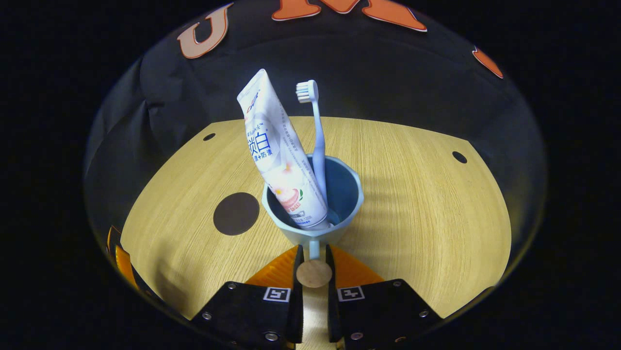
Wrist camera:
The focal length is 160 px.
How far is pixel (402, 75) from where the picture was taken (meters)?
approximately 0.249 meters
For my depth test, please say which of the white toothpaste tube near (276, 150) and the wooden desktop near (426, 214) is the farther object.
the wooden desktop
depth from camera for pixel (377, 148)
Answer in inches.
approximately 12.2 inches
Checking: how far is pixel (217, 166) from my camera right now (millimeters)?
approximately 321 millimeters
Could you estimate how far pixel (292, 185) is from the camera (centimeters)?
approximately 11.6 centimeters
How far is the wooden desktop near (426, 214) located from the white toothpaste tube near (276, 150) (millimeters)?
approximately 238 millimeters
